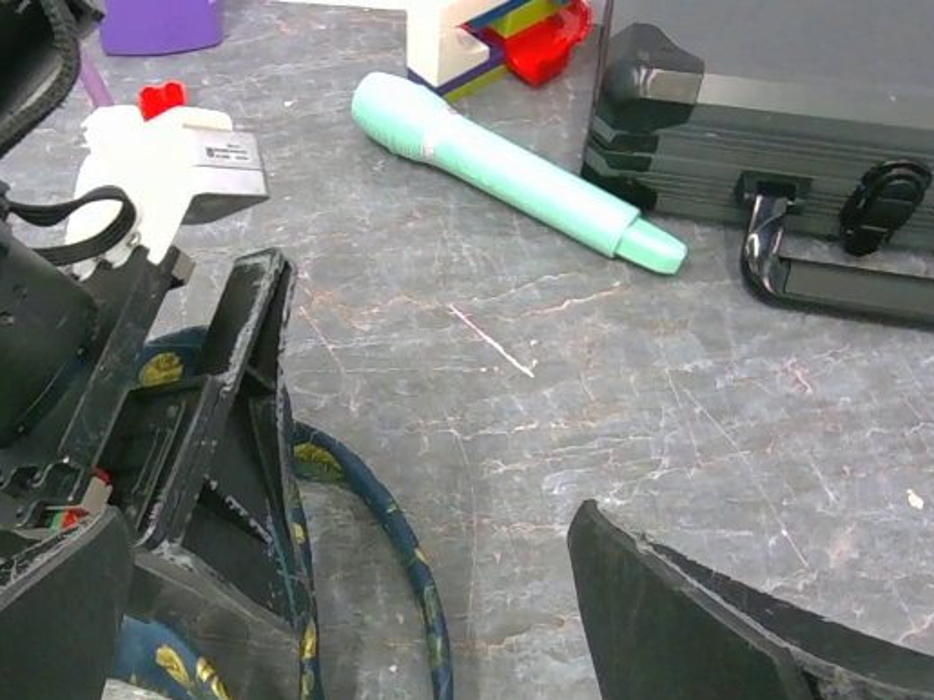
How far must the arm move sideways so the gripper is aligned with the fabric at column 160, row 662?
Left 8.2 centimetres.
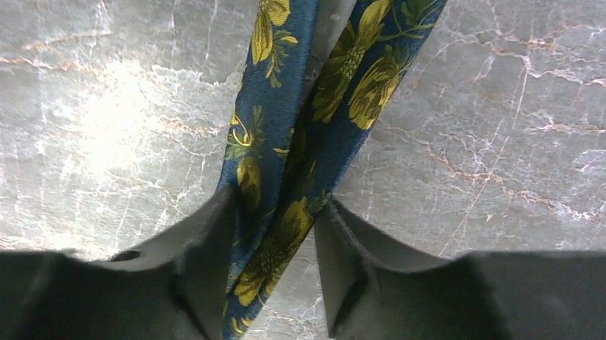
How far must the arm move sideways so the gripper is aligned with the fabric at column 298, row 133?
Right 1.0 centimetres.
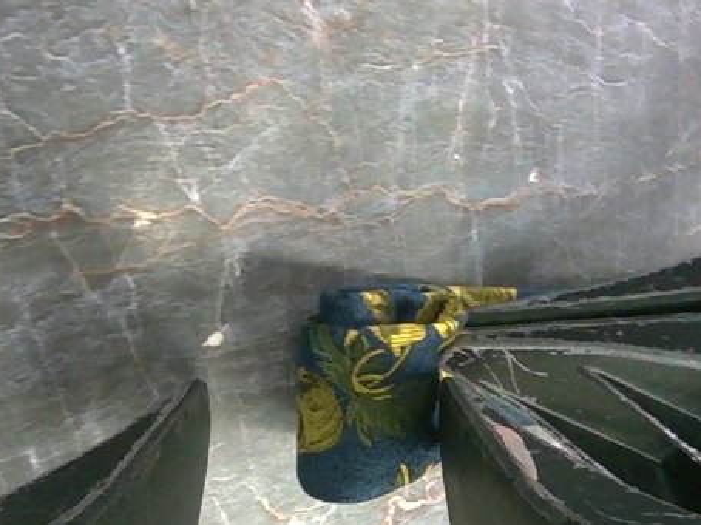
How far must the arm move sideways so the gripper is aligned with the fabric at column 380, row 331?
Right 1.2 centimetres.
